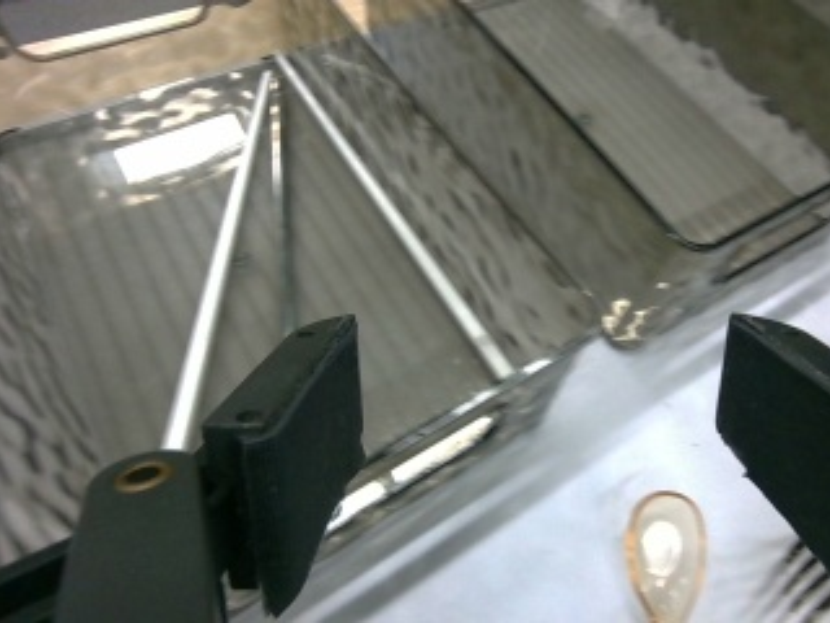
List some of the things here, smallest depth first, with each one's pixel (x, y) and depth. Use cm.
thin metal rod: [182, 414]; 20.7 cm
thin metal rod: [289, 310]; 23.6 cm

